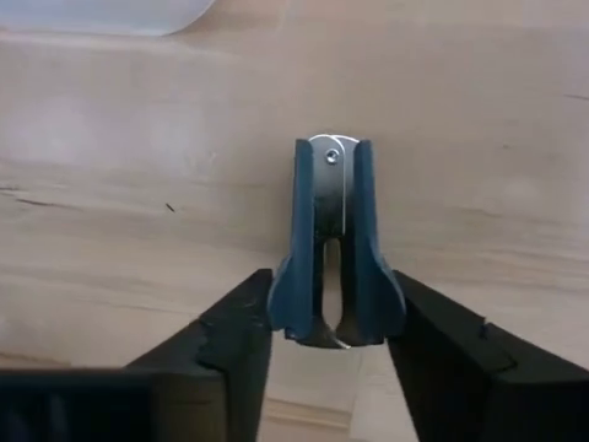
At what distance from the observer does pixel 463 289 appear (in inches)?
4.68

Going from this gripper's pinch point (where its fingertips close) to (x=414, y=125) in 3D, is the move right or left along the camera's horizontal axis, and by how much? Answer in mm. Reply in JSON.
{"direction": "right", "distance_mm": 23}

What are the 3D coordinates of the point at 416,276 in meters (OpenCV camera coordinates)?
(0.037, 0.017, 0.120)

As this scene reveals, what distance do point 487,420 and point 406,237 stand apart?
6.4 cm

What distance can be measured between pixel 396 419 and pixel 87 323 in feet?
0.382

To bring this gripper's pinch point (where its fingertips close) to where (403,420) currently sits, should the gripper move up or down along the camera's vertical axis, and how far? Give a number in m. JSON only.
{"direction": "down", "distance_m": 0.049}

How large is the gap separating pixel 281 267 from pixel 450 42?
71 millimetres

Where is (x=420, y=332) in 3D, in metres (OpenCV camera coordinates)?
(0.025, 0.022, 0.079)

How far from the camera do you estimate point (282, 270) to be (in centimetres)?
8.8

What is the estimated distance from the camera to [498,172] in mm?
108

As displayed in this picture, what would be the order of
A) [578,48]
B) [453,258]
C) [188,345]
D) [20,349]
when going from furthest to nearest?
1. [20,349]
2. [453,258]
3. [578,48]
4. [188,345]

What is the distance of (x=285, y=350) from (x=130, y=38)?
0.108 meters

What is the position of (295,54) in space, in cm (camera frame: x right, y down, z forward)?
(0.0, -4.5, 10.7)

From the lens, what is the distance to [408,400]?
8.6cm

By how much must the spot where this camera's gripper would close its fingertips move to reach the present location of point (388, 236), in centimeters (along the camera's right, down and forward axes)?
(1.9, -1.5, 0.8)

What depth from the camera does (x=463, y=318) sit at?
7.6cm

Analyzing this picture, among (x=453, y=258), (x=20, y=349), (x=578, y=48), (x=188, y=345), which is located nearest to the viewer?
(x=188, y=345)

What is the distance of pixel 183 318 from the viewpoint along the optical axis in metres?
0.138

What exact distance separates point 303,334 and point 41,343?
4.77 inches

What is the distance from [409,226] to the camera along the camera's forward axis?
0.116 metres

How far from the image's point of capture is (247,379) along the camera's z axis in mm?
72

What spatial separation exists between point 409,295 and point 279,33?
7.5 centimetres

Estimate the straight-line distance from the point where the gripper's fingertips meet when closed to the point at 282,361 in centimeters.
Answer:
4.1

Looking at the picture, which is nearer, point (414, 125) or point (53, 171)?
point (414, 125)

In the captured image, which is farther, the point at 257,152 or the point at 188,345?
the point at 257,152

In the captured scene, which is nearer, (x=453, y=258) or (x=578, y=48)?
(x=578, y=48)

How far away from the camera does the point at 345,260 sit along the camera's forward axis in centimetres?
10.0
